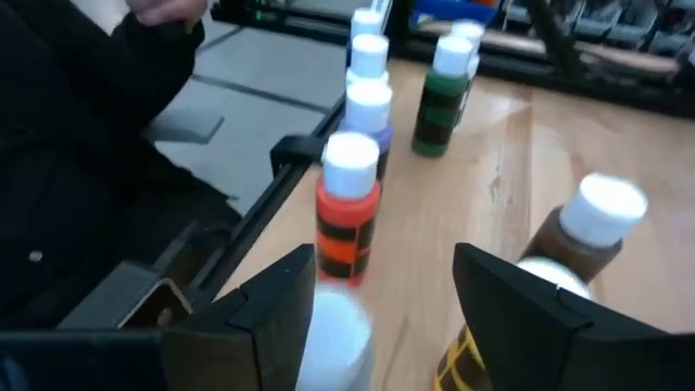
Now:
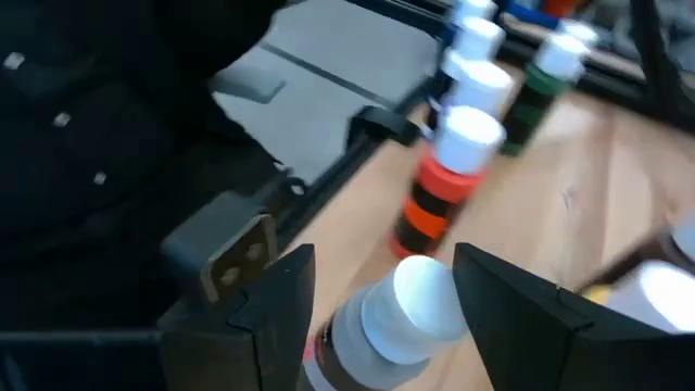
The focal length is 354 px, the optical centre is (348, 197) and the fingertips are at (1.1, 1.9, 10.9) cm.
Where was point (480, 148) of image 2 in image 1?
[365, 172]
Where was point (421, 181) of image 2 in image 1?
[321, 215]
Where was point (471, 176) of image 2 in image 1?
[368, 198]
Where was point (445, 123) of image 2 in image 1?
[325, 156]
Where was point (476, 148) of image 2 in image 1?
[361, 173]
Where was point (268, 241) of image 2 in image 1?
[180, 299]
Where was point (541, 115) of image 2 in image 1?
[455, 113]
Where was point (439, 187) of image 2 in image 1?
[337, 217]
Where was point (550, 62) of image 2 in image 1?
[443, 65]
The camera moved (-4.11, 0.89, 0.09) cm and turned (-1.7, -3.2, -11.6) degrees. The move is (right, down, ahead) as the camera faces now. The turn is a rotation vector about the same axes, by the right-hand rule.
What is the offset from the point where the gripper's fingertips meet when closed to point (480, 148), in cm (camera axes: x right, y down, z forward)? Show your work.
Match in image 1: (365, 172)
Lens distortion: small
Without the rotation = (365, 172) rotated by (1.7, 3.2, 11.6) degrees = (391, 167)
Parallax in x = 391 - 480 = -89 px
Pixels from centre = 391 - 348 = 43 px
Depth = (focal length · move right - pixels from centre · move ahead) / parallax = (354 · (-4.11) - 43 · 0.09) / (-89) = (-1454.94 - 3.87) / (-89) = -1458.81 / (-89) = 16.4 cm
Right of the camera = (x - centre x) · depth / focal length = (480 - 348) · 16.4 / 354 = 6.1 cm
Down from the camera = (y - centre y) · depth / focal length = (148 - 197) · 16.4 / 354 = -2.3 cm
From the fingertips = (right, down, depth) - fingertips = (6.1, -2.3, 16.4) - (1.1, 1.9, 10.9) = (5.0, -4.2, 5.5) cm
If I closed now, would that point be between the fingertips? no
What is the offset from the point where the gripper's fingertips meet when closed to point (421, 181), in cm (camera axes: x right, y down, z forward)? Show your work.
Match in image 1: (321, 215)
Lens distortion: small
Without the rotation = (321, 215) rotated by (1.7, 3.2, 11.6) degrees = (339, 201)
Parallax in x = 339 - 421 = -82 px
Pixels from centre = 339 - 348 = -9 px
Depth = (focal length · move right - pixels from centre · move ahead) / parallax = (354 · (-4.11) - (-9) · 0.09) / (-82) = (-1454.94 - (-0.81)) / (-82) = -1454.13 / (-82) = 17.7 cm
Right of the camera = (x - centre x) · depth / focal length = (421 - 348) · 17.7 / 354 = 3.6 cm
Down from the camera = (y - centre y) · depth / focal length = (181 - 197) · 17.7 / 354 = -0.8 cm
From the fingertips = (right, down, depth) - fingertips = (3.6, -0.8, 17.7) - (1.1, 1.9, 10.9) = (2.5, -2.7, 6.8) cm
If I closed now, would that point be between the fingertips? no
